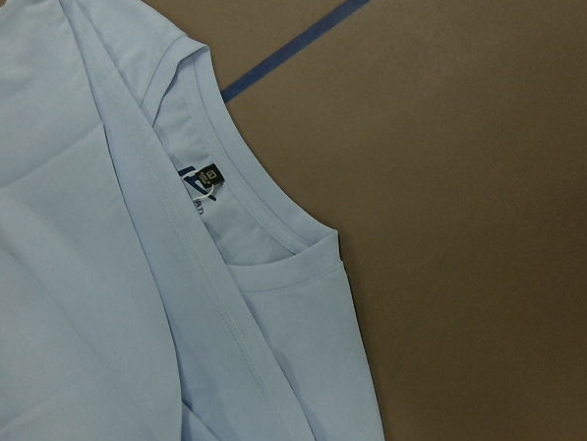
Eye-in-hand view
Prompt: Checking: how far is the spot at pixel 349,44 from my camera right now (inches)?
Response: 10.9

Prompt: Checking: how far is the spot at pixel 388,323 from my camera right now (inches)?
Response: 10.0

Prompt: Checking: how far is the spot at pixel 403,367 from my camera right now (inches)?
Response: 9.8

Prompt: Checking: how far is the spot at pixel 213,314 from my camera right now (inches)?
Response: 11.4

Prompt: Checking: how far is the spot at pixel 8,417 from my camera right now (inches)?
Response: 13.4

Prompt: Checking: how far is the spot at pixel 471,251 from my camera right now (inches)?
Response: 9.5

